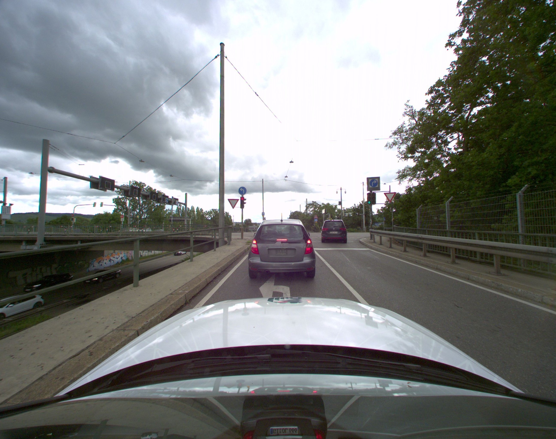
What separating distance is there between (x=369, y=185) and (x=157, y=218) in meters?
81.4

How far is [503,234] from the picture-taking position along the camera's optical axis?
5.67m

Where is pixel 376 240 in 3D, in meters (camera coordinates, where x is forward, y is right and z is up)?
(14.40, 6.55, -1.51)

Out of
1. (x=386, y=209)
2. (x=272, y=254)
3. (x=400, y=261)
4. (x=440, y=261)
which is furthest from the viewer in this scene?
(x=386, y=209)

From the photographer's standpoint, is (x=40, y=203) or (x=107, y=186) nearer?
(x=40, y=203)

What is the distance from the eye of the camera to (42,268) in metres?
29.3

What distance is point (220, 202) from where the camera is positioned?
38.5 ft

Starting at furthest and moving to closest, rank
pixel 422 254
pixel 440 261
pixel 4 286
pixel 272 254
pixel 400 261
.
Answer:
pixel 4 286 > pixel 422 254 > pixel 400 261 > pixel 440 261 > pixel 272 254

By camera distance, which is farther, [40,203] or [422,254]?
[40,203]

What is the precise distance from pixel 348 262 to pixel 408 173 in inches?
654

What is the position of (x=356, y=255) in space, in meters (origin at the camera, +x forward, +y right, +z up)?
(8.96, 3.22, -1.57)

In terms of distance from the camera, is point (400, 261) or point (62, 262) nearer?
point (400, 261)

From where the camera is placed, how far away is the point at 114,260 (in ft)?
140

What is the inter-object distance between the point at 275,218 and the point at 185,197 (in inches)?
1586

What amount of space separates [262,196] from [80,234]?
3159 centimetres

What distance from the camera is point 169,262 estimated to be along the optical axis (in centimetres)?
4498

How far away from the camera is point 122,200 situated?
72895 millimetres

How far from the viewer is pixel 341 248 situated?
11125 mm

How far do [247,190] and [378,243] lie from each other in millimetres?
9569

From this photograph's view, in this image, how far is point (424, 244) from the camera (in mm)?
7979

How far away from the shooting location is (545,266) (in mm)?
4758

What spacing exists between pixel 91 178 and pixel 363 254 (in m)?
26.9

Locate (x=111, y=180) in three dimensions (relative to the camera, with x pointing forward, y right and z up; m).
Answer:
(22.68, -18.61, 4.05)
